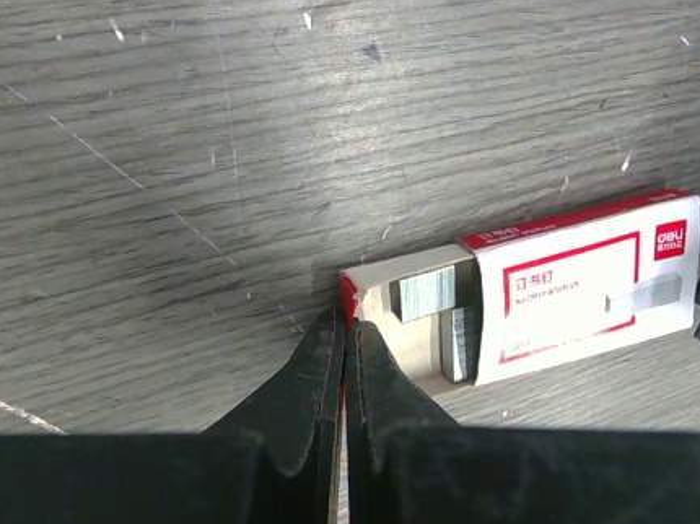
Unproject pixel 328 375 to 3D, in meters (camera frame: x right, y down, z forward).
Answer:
(-0.004, 0.018, 0.104)

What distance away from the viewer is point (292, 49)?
0.12 metres

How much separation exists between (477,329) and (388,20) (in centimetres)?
7.5

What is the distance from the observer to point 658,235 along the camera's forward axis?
162mm

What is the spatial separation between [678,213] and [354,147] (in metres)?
0.09

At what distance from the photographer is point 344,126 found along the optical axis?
13.3 centimetres

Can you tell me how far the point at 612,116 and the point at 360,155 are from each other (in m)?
0.07

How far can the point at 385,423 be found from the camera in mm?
84

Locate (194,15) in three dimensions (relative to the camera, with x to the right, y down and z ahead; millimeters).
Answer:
(-28, -44, 113)

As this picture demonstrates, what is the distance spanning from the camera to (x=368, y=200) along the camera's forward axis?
0.466ft

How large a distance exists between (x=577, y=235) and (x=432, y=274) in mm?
37

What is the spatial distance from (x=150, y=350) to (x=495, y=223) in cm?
8.7

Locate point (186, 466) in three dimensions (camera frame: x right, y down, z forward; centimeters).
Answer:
(-0.8, 1.1, 3.3)

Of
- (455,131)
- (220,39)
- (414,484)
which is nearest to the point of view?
(414,484)

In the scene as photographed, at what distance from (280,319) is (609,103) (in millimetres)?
97

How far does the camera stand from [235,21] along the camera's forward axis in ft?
0.38

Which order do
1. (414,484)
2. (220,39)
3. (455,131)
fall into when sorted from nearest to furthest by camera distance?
(414,484)
(220,39)
(455,131)

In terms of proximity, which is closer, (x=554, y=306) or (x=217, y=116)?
(x=217, y=116)

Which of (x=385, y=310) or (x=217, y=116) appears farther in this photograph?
(x=385, y=310)

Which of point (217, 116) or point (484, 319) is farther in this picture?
point (484, 319)

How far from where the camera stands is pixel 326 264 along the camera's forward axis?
0.474 feet

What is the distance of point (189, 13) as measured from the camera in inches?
4.44

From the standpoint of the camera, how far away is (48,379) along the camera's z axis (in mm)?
130
